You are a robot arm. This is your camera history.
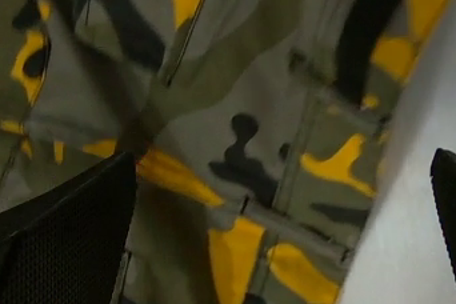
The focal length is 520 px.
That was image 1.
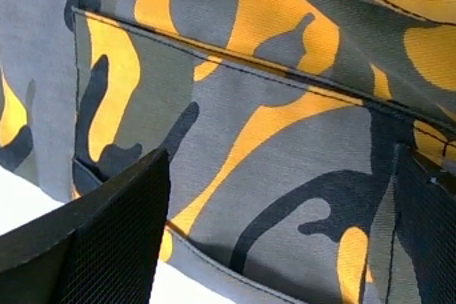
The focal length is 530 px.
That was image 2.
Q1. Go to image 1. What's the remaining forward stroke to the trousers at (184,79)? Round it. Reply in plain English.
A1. Around 9 centimetres to go.

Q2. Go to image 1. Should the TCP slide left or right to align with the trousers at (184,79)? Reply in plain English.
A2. Left for the trousers at (184,79).

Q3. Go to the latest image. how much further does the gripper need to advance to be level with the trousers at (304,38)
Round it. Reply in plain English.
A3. Something like 4 centimetres.

